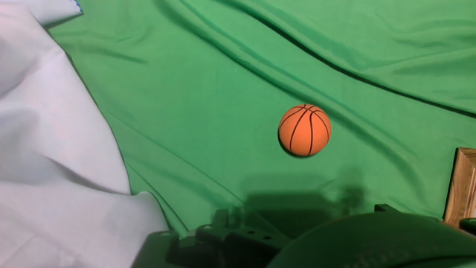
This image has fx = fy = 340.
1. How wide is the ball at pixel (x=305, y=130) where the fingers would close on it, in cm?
5.9 centimeters
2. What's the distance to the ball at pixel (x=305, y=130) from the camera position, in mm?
368 millimeters
